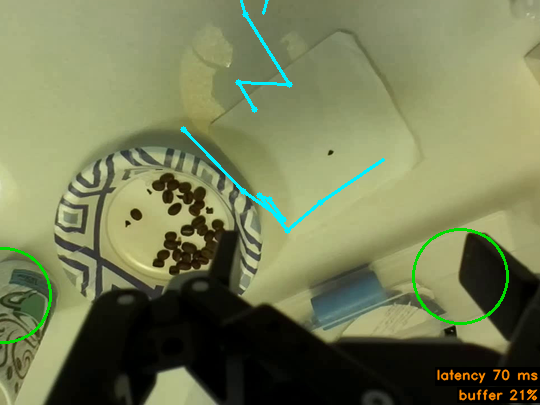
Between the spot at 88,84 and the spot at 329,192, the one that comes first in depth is the spot at 88,84.
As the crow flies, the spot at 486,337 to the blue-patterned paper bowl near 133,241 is 14 in.
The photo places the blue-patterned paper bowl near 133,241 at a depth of 13 in.
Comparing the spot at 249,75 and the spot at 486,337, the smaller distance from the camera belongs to the spot at 249,75.
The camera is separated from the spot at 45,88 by 11 in.
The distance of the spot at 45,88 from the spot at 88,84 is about 1 in.
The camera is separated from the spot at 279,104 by 12 in.
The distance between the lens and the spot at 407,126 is 12 in.
